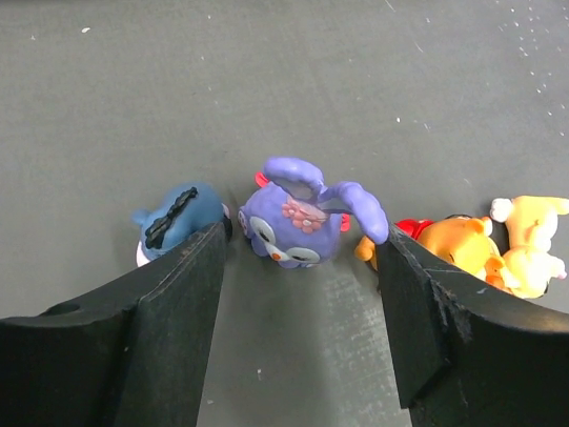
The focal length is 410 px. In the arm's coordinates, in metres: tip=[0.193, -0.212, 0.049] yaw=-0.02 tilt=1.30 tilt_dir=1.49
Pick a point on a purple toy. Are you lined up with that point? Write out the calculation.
Purple toy: at (291, 218)
Spot straight below the gripper: (298, 232)
Error right in the image ≈ -0.004 m
Error up in the image ≈ 0.002 m
Image right, in the arm's axes = (cos(yaw), sin(yaw)) = (cos(-0.02), sin(-0.02)) = (1.000, -0.020)
Image up, in the arm's axes = (-sin(yaw), cos(yaw)) = (0.020, 1.000)
Move = error right × image right + error up × image up = -0.004 × (1.000, -0.020) + 0.002 × (0.020, 1.000) = (-0.004, 0.002) m
Target = tip + move = (0.193, -0.212) + (-0.004, 0.002) = (0.189, -0.210) m
Length of the move = √((-0.004)² + 0.002²) = 0.004 m
Lined up (within 0.02 m)? 0.004 < 0.02, so yes
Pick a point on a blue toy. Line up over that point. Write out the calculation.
Blue toy: at (192, 205)
Spot straight below the gripper: (298, 232)
Error right in the image ≈ -0.038 m
Error up in the image ≈ 0.008 m
Image right, in the arm's axes = (cos(yaw), sin(yaw)) = (cos(-0.02), sin(-0.02)) = (1.000, -0.020)
Image up, in the arm's axes = (-sin(yaw), cos(yaw)) = (0.020, 1.000)
Move = error right × image right + error up × image up = -0.038 × (1.000, -0.020) + 0.008 × (0.020, 1.000) = (-0.038, 0.009) m
Target = tip + move = (0.193, -0.212) + (-0.038, 0.009) = (0.155, -0.203) m
Length of the move = √((-0.038)² + 0.009²) = 0.039 m
Already lined up (within 0.02 m)? 0.039 ≥ 0.02, so no
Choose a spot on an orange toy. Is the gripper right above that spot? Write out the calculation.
Orange toy: at (529, 218)
Spot straight below the gripper: (298, 232)
Error right in the image ≈ 0.113 m
Error up in the image ≈ 0.017 m
Image right, in the arm's axes = (cos(yaw), sin(yaw)) = (cos(-0.02), sin(-0.02)) = (1.000, -0.020)
Image up, in the arm's axes = (-sin(yaw), cos(yaw)) = (0.020, 1.000)
Move = error right × image right + error up × image up = 0.113 × (1.000, -0.020) + 0.017 × (0.020, 1.000) = (0.113, 0.015) m
Target = tip + move = (0.193, -0.212) + (0.113, 0.015) = (0.306, -0.197) m
Length of the move = √(0.113² + 0.015²) = 0.114 m
Lined up (within 0.02 m)? 0.114 ≥ 0.02, so no
